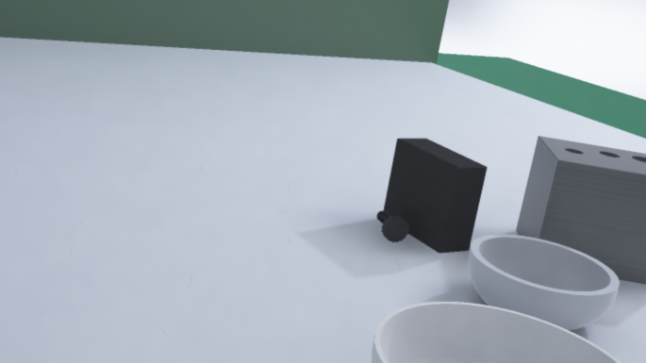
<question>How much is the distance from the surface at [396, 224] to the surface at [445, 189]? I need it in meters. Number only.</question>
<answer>0.043</answer>
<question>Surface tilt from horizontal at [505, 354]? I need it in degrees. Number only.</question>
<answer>65</answer>
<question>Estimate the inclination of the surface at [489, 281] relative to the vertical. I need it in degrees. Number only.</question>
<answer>6</answer>
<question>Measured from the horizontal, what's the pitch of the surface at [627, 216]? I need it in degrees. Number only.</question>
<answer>90</answer>
